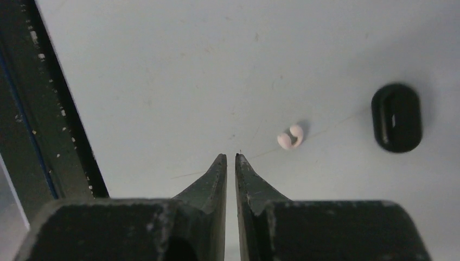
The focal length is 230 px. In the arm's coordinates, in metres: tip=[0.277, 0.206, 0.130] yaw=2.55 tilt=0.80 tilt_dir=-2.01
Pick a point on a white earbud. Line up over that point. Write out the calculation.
White earbud: pixel (296, 130)
Spot straight below the gripper: (246, 137)
Error right in the picture: about 0.052 m
Error up in the picture: about 0.009 m
Picture right, in the arm's axes = (cos(yaw), sin(yaw)) = (cos(2.55), sin(2.55)) = (-0.830, 0.558)
Picture up, in the arm's axes = (-sin(yaw), cos(yaw)) = (-0.558, -0.830)
Move = error right * picture right + error up * picture up = 0.052 * (-0.830, 0.558) + 0.009 * (-0.558, -0.830) = (-0.048, 0.022) m
Target = tip + move = (0.277, 0.206) + (-0.048, 0.022) = (0.229, 0.228) m
Distance to move = sqrt((-0.048)^2 + 0.022^2) = 0.053 m
Lined up to begin with (within 0.02 m)? 0.053 >= 0.02, so no
